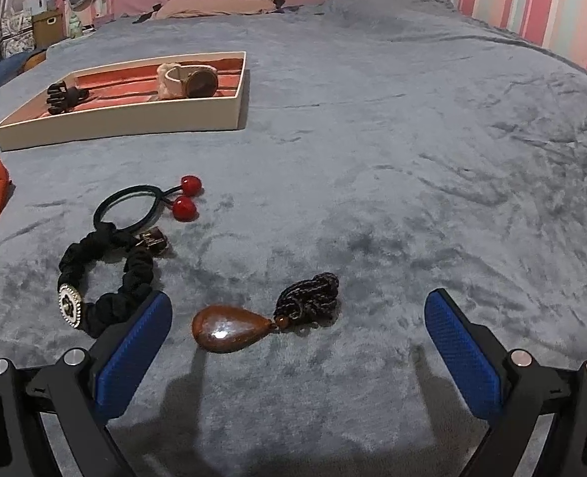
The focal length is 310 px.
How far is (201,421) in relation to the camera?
11.3 cm

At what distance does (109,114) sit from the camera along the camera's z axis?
0.829 ft

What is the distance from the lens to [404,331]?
5.92 inches

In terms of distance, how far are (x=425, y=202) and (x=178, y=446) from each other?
0.224m

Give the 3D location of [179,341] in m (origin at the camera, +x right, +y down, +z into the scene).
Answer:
(-0.056, 0.052, 0.141)

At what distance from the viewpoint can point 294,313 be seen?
5.76 inches

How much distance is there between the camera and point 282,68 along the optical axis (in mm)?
469

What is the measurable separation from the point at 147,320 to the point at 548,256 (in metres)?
0.271

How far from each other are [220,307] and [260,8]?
170.7 centimetres

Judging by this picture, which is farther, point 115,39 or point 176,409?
point 115,39

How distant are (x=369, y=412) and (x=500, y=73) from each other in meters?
0.533

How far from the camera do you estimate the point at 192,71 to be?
343 millimetres

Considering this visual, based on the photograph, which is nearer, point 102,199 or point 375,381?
point 375,381

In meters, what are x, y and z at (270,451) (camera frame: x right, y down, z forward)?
(-0.010, 0.090, 0.107)

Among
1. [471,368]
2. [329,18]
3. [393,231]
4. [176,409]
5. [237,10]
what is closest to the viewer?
[471,368]

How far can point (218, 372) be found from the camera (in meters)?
0.132

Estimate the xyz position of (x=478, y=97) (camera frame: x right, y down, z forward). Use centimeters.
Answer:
(27.1, -19.8, 35.4)

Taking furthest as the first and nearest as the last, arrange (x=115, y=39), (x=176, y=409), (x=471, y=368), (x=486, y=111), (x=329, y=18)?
(x=329, y=18) → (x=115, y=39) → (x=486, y=111) → (x=176, y=409) → (x=471, y=368)

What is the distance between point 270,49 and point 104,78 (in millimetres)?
359

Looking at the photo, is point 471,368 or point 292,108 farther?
point 292,108

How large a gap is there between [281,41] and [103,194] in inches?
26.02

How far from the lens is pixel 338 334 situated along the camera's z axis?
150 millimetres

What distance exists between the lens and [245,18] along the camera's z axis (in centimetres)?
103.5
